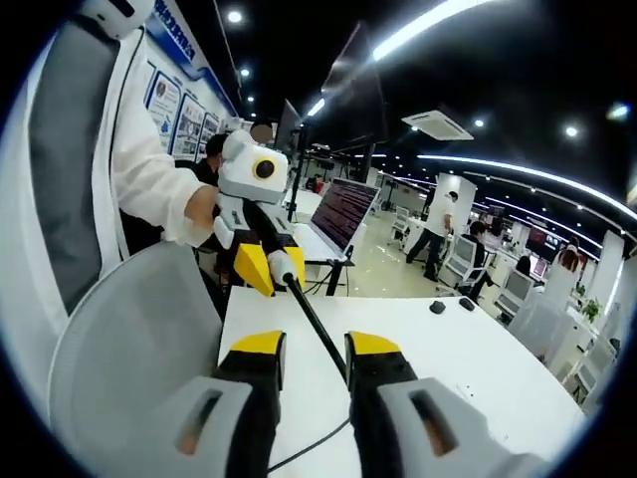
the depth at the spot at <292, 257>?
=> 0.193 m.
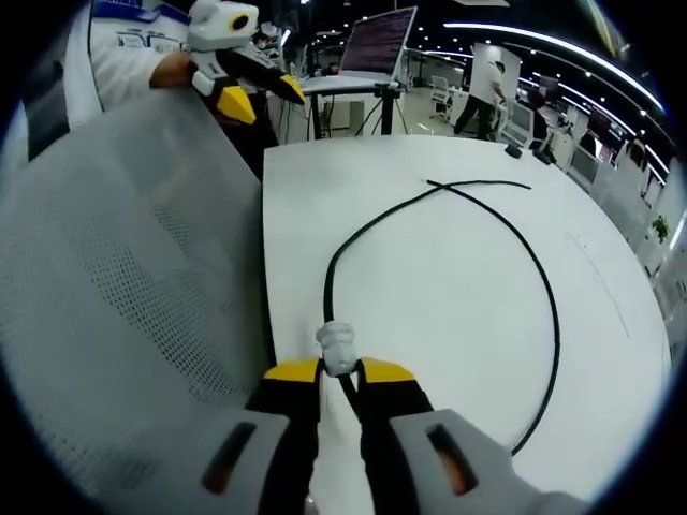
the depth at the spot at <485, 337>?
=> 0.183 m.
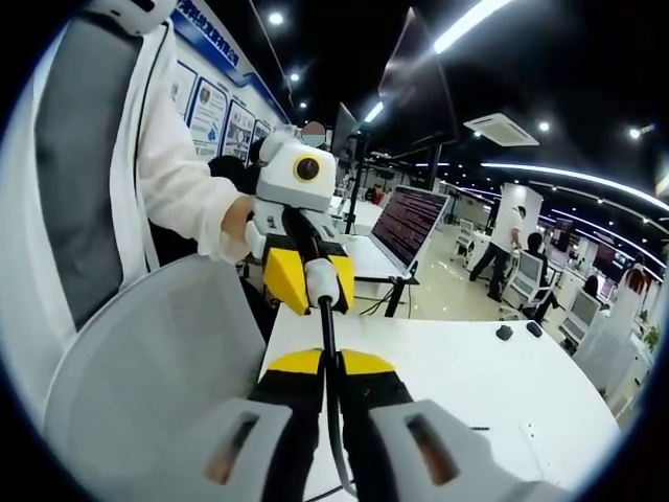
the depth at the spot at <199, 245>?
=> 0.272 m.
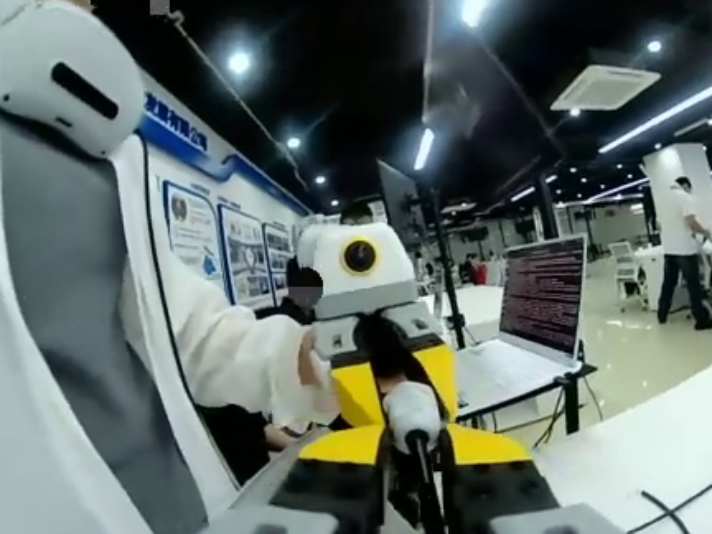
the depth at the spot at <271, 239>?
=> 3.543 m.
